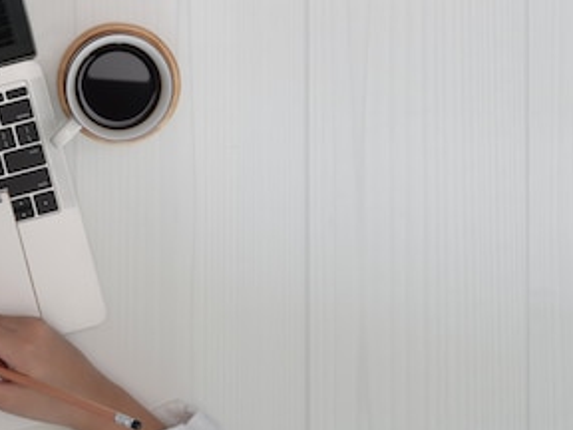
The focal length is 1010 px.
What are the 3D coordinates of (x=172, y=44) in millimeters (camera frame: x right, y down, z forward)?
(-102, -152, 897)

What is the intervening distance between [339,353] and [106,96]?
12.2 inches

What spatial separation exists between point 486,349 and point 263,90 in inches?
12.1

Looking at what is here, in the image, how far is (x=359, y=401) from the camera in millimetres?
926

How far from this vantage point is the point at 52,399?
0.86 meters

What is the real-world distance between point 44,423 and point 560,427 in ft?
1.52

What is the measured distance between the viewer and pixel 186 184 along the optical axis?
903mm

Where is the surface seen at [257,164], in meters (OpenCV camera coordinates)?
(-0.03, -0.05, 0.91)

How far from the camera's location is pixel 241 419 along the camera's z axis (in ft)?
2.98

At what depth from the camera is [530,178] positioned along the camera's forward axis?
3.09 feet

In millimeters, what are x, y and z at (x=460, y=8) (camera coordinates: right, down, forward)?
(157, -187, 933)

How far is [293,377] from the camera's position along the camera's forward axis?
0.92 metres

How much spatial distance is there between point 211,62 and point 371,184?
18 cm

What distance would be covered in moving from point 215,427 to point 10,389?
182mm

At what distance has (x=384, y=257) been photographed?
0.93m

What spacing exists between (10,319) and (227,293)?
0.19 meters

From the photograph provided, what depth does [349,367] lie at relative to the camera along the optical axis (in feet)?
3.03

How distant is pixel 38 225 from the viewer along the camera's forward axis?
86 cm
